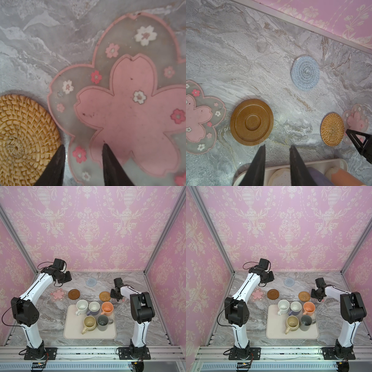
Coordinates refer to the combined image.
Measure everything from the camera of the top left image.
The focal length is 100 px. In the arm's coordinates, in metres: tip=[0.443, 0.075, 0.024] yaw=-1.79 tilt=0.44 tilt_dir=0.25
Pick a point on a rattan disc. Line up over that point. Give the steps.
Rattan disc: at (17, 137)
Going straight down, the gripper lands at: (83, 144)
Error right in the picture ≈ -0.072 m
Error up in the picture ≈ 0.002 m
Picture right, in the arm's axes = (cos(yaw), sin(yaw)) = (cos(-1.79), sin(-1.79)) = (-0.217, -0.976)
Picture up, in the arm's axes = (-sin(yaw), cos(yaw)) = (0.976, -0.217)
Move = error right × picture right + error up × picture up = -0.072 × (-0.217, -0.976) + 0.002 × (0.976, -0.217) = (0.018, 0.070) m
New position = tip + move = (0.443, 0.075) + (0.018, 0.070) = (0.461, 0.145) m
Distance to move = √(0.018² + 0.070²) = 0.072 m
Lined up to begin with (within 0.02 m)? 0.072 ≥ 0.02, so no
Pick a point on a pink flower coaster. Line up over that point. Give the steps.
Pink flower coaster: at (134, 116)
Going straight down, the gripper lands at: (83, 144)
Error right in the picture ≈ 0.045 m
Error up in the picture ≈ 0.031 m
Picture right, in the arm's axes = (cos(yaw), sin(yaw)) = (cos(-1.79), sin(-1.79)) = (-0.217, -0.976)
Picture up, in the arm's axes = (-sin(yaw), cos(yaw)) = (0.976, -0.217)
Move = error right × picture right + error up × picture up = 0.045 × (-0.217, -0.976) + 0.031 × (0.976, -0.217) = (0.020, -0.051) m
New position = tip + move = (0.443, 0.075) + (0.020, -0.051) = (0.463, 0.024) m
Distance to move = √(0.020² + (-0.051)²) = 0.055 m
Lined up to begin with (within 0.02 m)? 0.055 ≥ 0.02, so no
